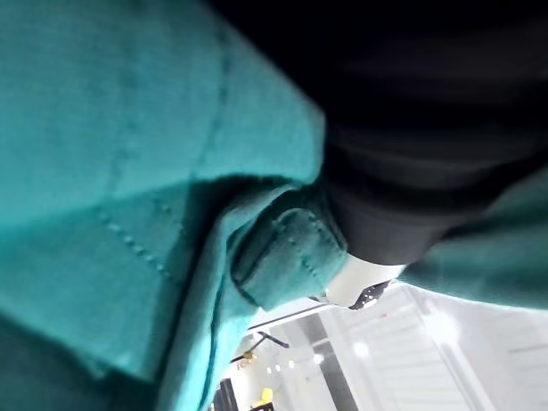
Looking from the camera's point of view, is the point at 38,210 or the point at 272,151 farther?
the point at 272,151

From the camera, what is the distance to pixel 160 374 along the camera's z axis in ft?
0.20

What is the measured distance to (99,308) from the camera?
58 mm

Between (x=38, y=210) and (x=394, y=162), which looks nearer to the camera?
(x=38, y=210)

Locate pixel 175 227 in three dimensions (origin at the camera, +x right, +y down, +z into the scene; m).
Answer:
(-0.022, 0.005, 0.060)

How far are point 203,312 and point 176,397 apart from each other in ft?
0.06

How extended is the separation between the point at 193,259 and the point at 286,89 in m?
0.04

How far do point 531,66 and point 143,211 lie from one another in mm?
77

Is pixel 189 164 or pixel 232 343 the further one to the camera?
pixel 232 343

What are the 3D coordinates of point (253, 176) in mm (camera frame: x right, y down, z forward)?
(-5, -7, 64)

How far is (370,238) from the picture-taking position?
0.282 feet

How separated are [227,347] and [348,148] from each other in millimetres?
66

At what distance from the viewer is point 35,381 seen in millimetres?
48

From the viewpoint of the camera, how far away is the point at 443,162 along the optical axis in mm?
60

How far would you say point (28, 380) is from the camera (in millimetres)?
47

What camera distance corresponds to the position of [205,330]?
0.07m

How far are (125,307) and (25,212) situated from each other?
0.03 meters

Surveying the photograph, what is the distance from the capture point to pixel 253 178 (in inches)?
2.54

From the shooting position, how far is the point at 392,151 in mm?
62

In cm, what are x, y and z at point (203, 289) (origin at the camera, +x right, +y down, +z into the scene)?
(-1.7, 2.0, 6.3)
